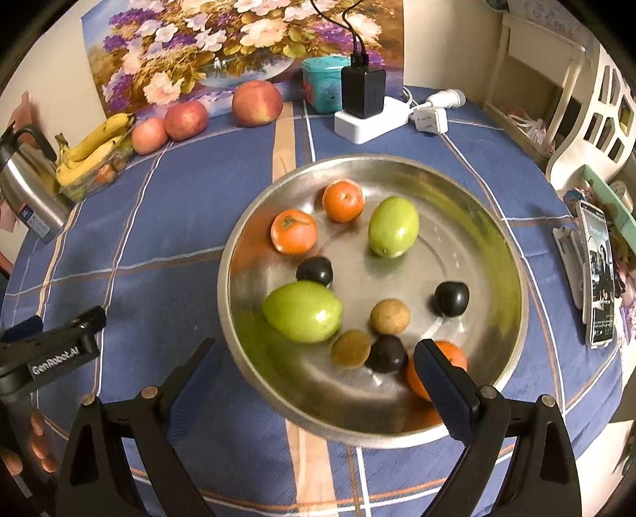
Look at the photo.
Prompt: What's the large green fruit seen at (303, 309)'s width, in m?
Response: about 0.047 m

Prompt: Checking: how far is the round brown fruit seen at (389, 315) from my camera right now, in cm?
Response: about 14.9 cm

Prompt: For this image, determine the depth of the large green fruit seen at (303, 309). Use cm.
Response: about 14.7 cm

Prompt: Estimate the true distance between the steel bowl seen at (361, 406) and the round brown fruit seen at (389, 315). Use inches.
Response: about 2.4 in

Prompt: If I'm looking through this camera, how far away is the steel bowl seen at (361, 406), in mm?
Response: about 137 mm

